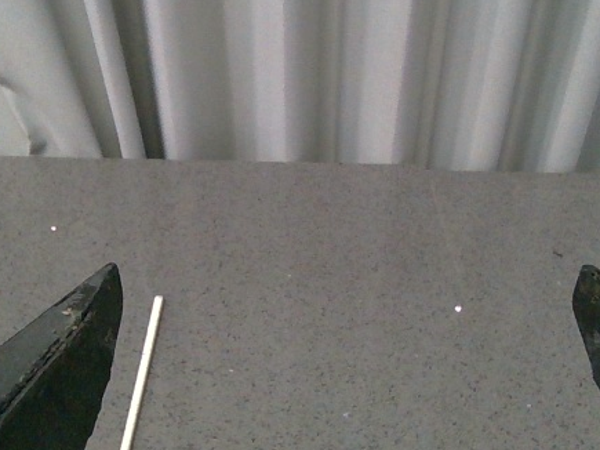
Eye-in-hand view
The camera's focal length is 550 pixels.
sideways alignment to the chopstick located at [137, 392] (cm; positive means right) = -12.3
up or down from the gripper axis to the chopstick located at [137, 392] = down
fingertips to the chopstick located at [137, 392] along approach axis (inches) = 7.4
